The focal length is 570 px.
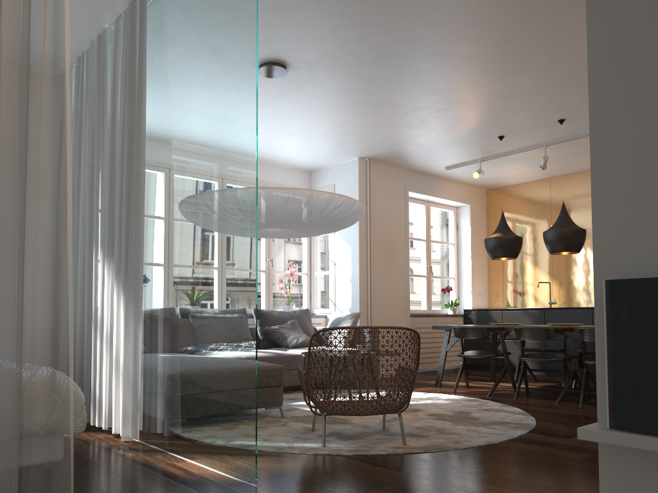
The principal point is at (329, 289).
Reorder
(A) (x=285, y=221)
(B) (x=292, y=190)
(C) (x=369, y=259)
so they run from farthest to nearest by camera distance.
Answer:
(C) (x=369, y=259)
(A) (x=285, y=221)
(B) (x=292, y=190)

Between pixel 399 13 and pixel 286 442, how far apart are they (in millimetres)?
2880

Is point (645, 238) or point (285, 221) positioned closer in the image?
point (645, 238)

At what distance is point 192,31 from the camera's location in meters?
3.18

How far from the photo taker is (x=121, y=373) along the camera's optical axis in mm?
3478

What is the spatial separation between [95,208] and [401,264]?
14.8 ft

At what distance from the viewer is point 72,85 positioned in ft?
14.8

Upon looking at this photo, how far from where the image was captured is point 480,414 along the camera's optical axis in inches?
174

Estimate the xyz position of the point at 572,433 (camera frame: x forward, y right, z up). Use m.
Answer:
(3.72, 1.59, -0.95)

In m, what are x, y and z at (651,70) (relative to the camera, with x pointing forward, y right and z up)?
(0.44, 0.25, 0.17)

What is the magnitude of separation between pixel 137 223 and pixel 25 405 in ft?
5.28

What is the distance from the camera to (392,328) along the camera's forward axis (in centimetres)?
326

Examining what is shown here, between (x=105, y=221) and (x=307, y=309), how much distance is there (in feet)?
11.4

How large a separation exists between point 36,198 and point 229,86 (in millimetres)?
1197

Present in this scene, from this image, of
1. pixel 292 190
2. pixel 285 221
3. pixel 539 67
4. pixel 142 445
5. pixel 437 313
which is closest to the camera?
pixel 142 445

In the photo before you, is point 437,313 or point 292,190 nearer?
point 292,190

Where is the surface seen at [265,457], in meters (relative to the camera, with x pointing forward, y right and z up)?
(3.12, -0.35, -0.92)

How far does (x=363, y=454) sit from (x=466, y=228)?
617 centimetres

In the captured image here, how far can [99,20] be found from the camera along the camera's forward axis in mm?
3858

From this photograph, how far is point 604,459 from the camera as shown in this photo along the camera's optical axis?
0.45 meters

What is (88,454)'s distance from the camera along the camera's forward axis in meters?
3.20

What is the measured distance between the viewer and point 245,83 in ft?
9.01

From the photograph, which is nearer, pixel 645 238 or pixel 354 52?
pixel 645 238
